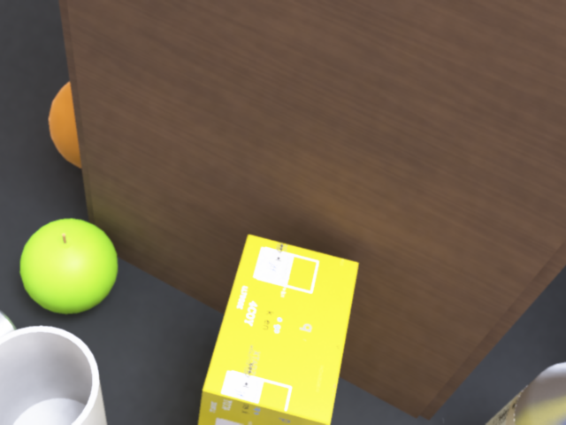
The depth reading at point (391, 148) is 35.4 cm.
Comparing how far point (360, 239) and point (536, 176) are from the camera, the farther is point (360, 239).
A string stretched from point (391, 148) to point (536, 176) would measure 6.7 cm.
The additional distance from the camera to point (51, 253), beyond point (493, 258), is 12.8 cm.
